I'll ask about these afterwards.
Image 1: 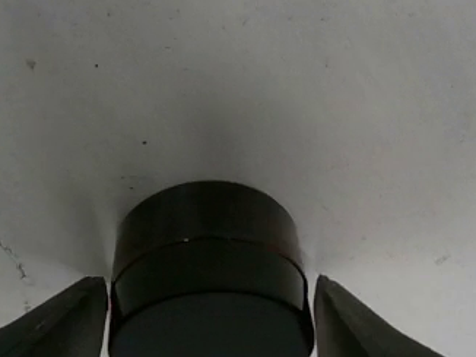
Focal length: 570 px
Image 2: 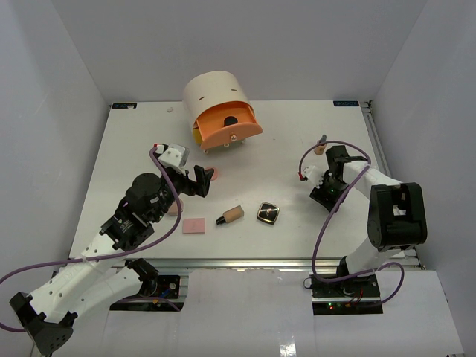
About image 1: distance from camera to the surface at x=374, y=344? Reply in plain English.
I'd estimate 9.6 cm.
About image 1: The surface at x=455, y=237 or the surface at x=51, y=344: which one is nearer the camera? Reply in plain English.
The surface at x=51, y=344, by the look of it.
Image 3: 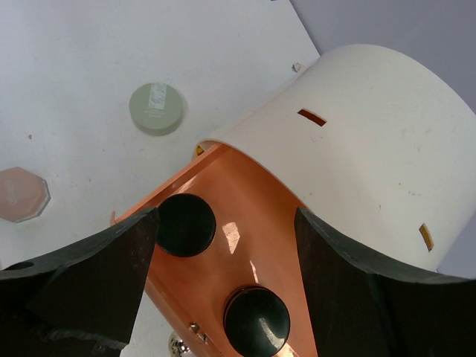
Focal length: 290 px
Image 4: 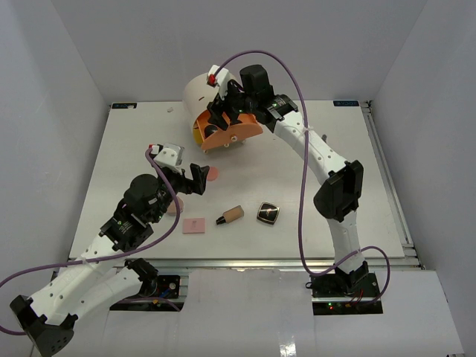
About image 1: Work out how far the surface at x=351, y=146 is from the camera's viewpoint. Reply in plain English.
It's 12.7 cm away.
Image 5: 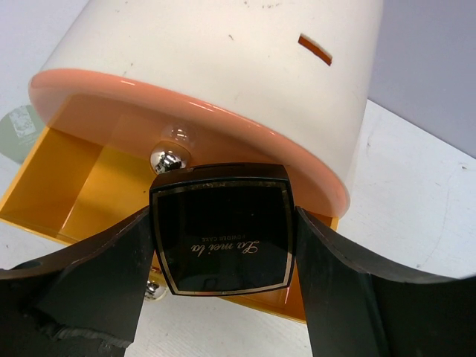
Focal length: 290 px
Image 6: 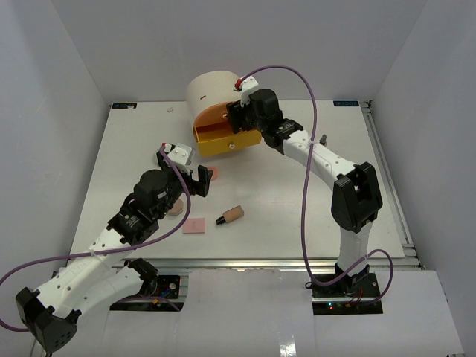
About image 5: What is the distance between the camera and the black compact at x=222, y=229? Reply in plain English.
It's roughly 13.3 cm from the lens.
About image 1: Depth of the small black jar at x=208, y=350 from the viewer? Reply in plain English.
Around 13.2 cm.
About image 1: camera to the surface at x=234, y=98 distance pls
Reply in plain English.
About 11.7 cm from the camera.
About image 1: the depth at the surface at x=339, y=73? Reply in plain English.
Around 11.5 cm.
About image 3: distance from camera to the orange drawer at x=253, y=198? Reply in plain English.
Maybe 25.0 cm.
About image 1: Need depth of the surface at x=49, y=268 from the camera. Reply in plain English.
The depth is 14.6 cm.
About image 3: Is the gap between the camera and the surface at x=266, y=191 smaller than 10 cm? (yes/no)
No.
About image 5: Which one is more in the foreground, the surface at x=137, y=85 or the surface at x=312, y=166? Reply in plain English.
The surface at x=137, y=85 is closer to the camera.
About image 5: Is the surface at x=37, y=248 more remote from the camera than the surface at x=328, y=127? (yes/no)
Yes.
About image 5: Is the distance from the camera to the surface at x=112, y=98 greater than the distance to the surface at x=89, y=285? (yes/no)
Yes.
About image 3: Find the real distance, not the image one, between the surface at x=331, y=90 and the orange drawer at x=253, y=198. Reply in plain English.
My estimate is 10.7 cm.
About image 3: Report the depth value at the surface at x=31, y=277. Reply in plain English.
Estimated at 6.2 cm.
